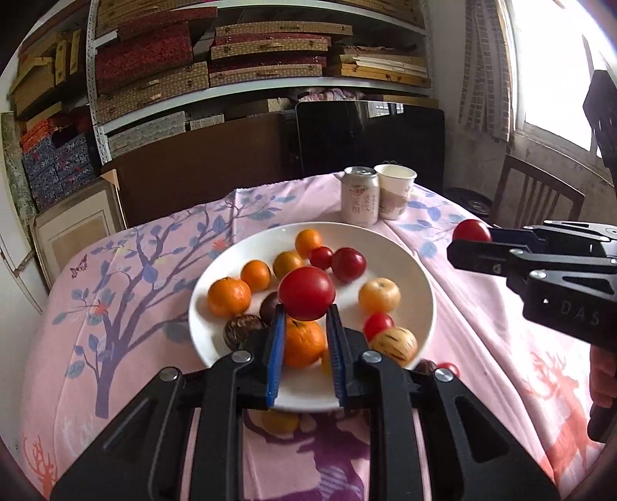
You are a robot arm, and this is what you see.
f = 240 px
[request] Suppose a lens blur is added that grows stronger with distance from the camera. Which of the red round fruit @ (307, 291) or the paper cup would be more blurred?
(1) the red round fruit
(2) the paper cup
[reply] (2)
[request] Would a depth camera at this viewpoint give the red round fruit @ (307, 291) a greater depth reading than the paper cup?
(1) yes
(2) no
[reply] (2)
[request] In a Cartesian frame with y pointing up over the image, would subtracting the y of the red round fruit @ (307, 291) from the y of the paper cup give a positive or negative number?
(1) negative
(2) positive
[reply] (2)
